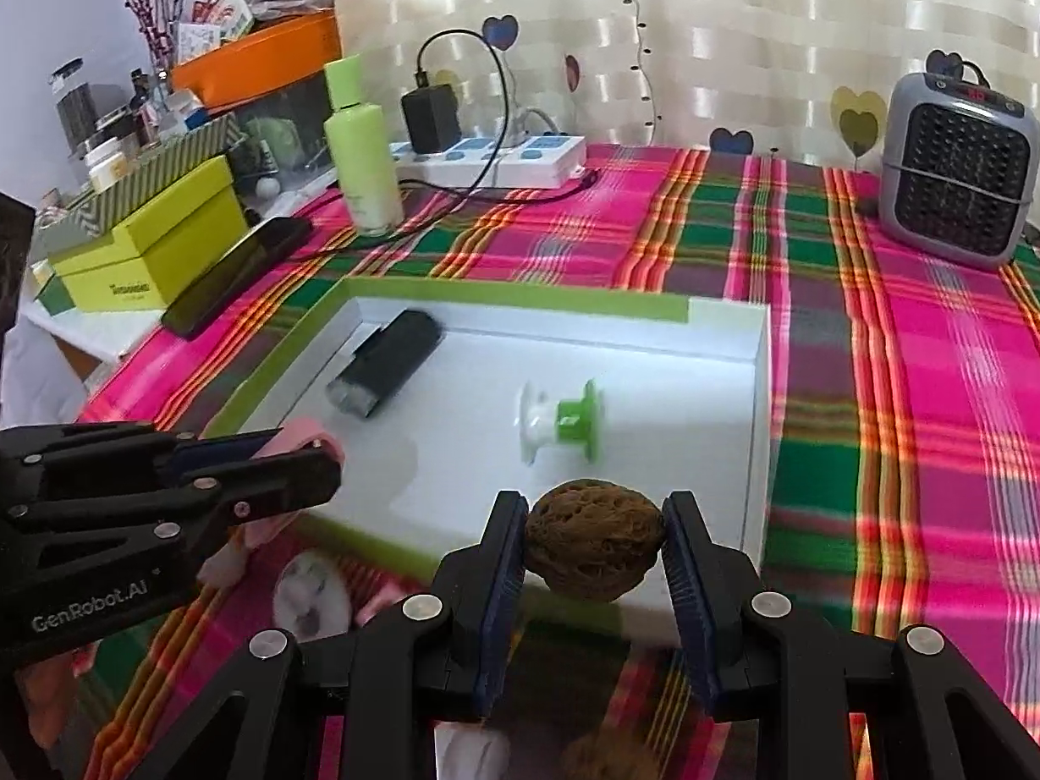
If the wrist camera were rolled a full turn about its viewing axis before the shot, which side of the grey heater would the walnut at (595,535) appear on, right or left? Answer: Left
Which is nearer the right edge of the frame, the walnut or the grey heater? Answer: The grey heater
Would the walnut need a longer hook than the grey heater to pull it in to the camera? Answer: No
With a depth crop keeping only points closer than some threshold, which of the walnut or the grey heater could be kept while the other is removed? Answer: The walnut
